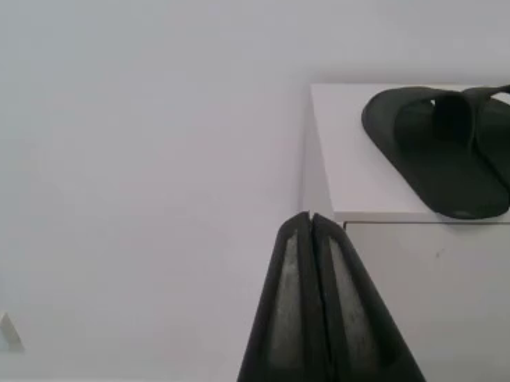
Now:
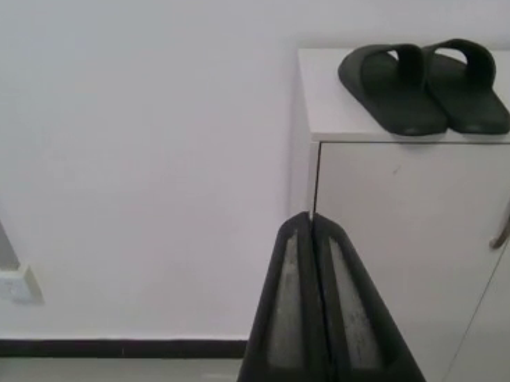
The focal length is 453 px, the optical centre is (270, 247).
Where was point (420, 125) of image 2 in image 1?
[474, 206]
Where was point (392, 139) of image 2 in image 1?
[437, 219]
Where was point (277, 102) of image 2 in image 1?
[285, 141]
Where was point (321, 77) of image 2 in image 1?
[340, 122]
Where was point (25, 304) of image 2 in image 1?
[2, 352]
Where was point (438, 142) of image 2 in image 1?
[495, 222]
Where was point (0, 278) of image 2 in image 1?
out of view
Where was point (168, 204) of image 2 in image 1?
[160, 251]
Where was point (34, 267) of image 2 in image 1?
[11, 315]
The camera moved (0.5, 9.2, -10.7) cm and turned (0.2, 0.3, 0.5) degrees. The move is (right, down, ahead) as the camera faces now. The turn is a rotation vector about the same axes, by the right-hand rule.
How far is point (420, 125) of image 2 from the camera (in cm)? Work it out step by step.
In image 1: (474, 206)
Lens distortion: small
With the camera's turn undone = (474, 206) rotated by (-0.2, -0.3, -0.5) degrees = (471, 206)
Shift in y = 206 − 125 = 81 px
Pixels from centre = 206 − 247 = -41 px
Depth = (focal length × move down − pixels from centre × move ahead) ÷ shift = (453 × 9.2 − (-41) × (-10.7)) ÷ 81 = (4167.6 − 438.7) ÷ 81 = 3728.9 ÷ 81 = 46.0 cm
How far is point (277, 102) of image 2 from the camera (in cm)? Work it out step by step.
In image 1: (285, 141)
Lens distortion: small
With the camera's turn undone = (285, 141) rotated by (-0.2, -0.3, -0.5) degrees = (282, 143)
Shift in y = 143 − 102 = 41 px
Pixels from centre = 143 − 247 = -104 px
Depth = (focal length × move down − pixels from centre × move ahead) ÷ shift = (453 × 9.2 − (-104) × (-10.7)) ÷ 41 = (4167.6 − 1112.8) ÷ 41 = 3054.8 ÷ 41 = 74.5 cm
